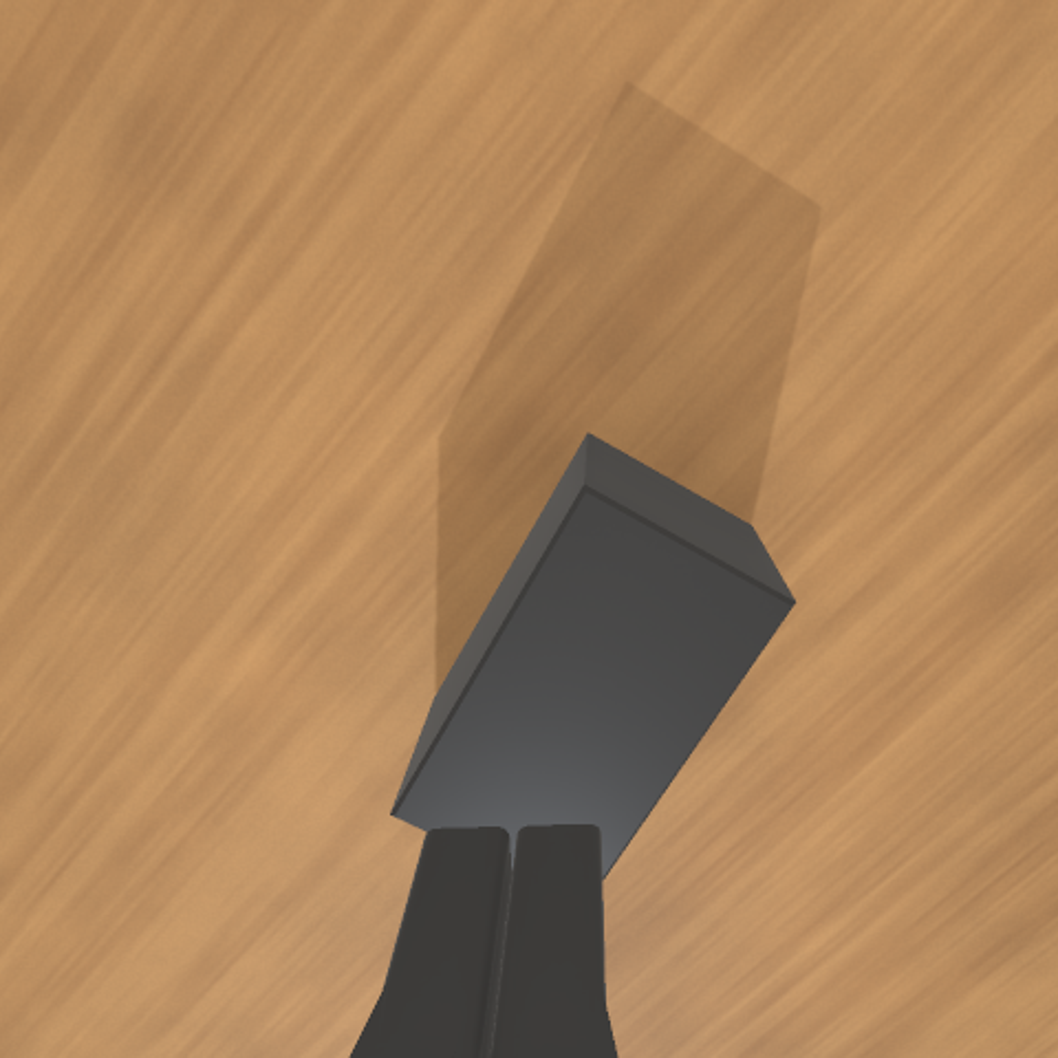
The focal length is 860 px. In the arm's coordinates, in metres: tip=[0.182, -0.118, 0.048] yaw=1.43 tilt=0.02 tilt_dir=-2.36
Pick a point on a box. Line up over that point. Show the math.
Box: at (596, 660)
Spot straight below the gripper: (541, 707)
Error right in the picture: about 0.010 m
Error up in the picture: about 0.008 m
Picture right, in the arm's axes = (cos(yaw), sin(yaw)) = (cos(1.43), sin(1.43)) = (0.140, 0.990)
Picture up, in the arm's axes = (-sin(yaw), cos(yaw)) = (-0.990, 0.140)
Move = error right * picture right + error up * picture up = 0.010 * (0.140, 0.990) + 0.008 * (-0.990, 0.140) = (-0.007, 0.011) m
New position = tip + move = (0.182, -0.118) + (-0.007, 0.011) = (0.175, -0.107) m
Length of the move = sqrt((-0.007)^2 + 0.011^2) = 0.013 m
Lined up before the move (within 0.02 m)? 0.013 < 0.02, so yes
